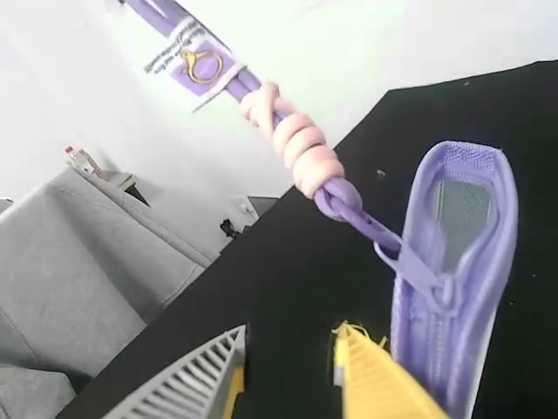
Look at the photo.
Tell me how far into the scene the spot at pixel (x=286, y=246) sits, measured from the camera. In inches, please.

approximately 21.1 inches

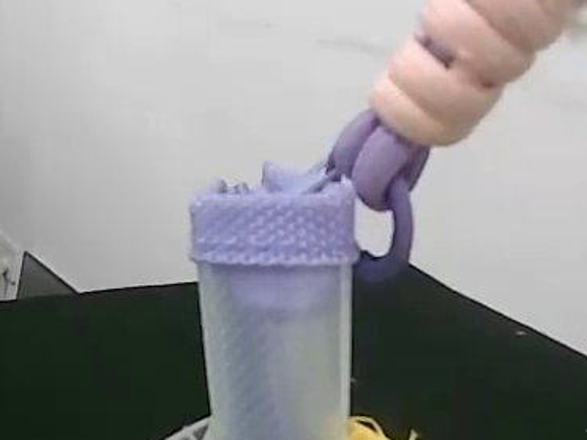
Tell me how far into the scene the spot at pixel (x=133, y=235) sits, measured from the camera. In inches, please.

approximately 50.7 inches

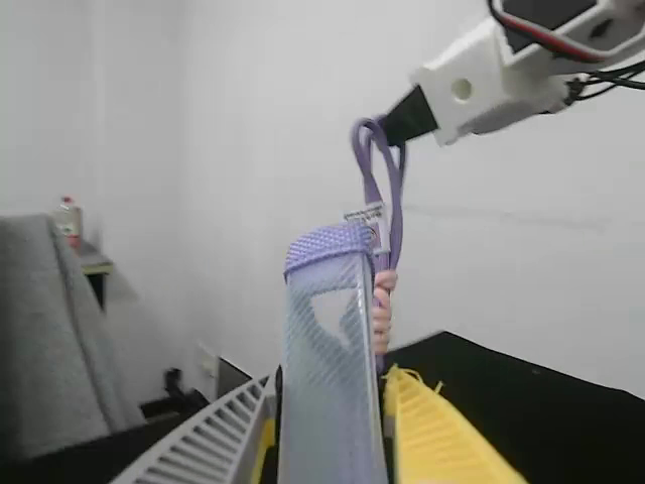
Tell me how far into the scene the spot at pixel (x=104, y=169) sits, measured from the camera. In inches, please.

approximately 71.4 inches

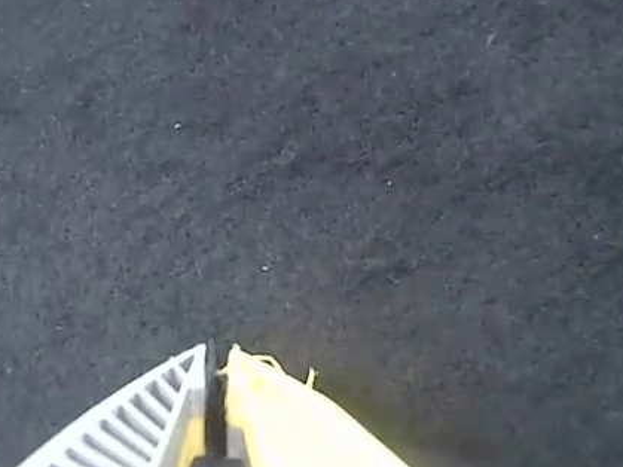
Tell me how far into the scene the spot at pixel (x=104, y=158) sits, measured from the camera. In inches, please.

approximately 8.3 inches

